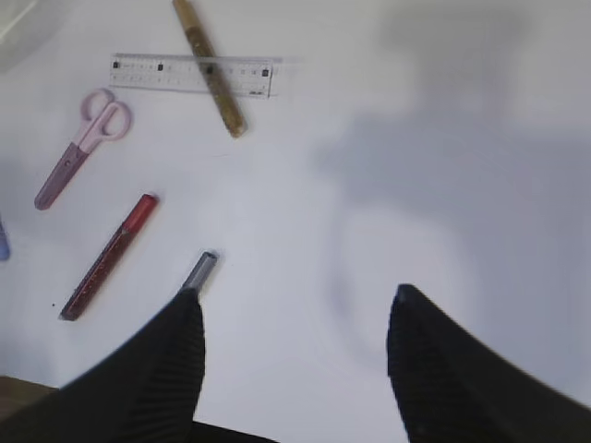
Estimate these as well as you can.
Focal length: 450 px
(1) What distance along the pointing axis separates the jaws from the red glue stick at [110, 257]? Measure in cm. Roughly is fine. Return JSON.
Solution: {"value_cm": 23}
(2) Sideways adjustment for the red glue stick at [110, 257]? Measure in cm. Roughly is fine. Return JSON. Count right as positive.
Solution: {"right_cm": -15}
